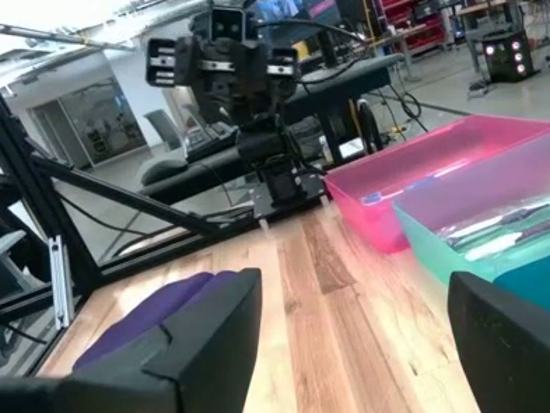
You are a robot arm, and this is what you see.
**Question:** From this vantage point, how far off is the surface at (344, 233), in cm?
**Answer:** It's 61.5 centimeters away.

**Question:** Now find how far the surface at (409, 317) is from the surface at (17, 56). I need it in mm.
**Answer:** Best guess: 5028 millimeters.

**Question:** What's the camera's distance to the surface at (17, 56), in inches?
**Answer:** 176.0 inches or so.

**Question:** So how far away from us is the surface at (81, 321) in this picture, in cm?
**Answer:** Estimated at 68.2 centimeters.

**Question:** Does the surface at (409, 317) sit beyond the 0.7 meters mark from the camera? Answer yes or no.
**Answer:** no

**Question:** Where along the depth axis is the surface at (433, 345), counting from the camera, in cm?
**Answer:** Maybe 35.2 centimeters.

